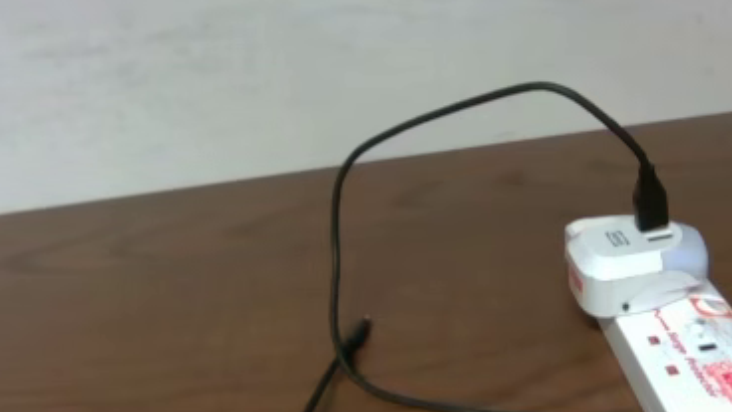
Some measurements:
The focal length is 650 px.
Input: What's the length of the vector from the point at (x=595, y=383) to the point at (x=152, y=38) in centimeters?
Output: 45 cm
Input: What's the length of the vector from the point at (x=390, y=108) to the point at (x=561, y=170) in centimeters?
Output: 16 cm
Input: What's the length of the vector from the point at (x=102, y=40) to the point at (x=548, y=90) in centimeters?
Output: 38 cm
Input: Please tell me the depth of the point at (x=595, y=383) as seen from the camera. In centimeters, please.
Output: 31 cm
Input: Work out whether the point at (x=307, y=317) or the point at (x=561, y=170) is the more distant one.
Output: the point at (x=561, y=170)
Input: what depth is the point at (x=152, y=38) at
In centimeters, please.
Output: 56 cm
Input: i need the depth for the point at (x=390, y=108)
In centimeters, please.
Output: 58 cm
